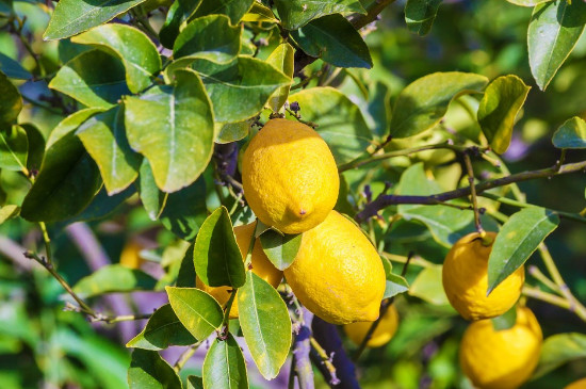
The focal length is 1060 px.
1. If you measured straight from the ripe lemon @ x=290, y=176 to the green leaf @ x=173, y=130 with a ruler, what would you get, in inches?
About 3.9 in
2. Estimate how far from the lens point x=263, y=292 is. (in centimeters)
About 74.0 cm
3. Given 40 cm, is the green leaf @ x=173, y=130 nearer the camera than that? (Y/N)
N
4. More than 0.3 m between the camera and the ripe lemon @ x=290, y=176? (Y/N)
Y
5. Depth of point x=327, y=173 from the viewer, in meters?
About 0.715 m
